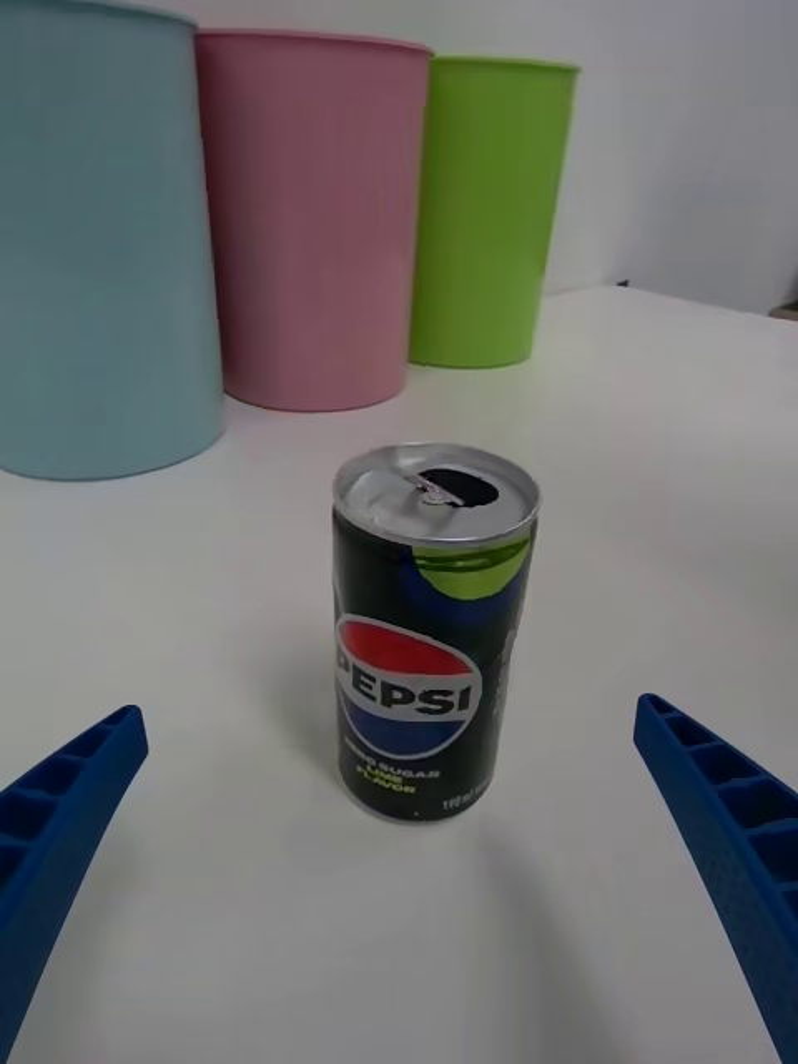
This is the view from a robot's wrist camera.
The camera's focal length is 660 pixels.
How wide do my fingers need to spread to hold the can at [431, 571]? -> ~47mm
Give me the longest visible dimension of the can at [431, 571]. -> ~110mm
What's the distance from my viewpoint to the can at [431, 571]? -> ~147mm
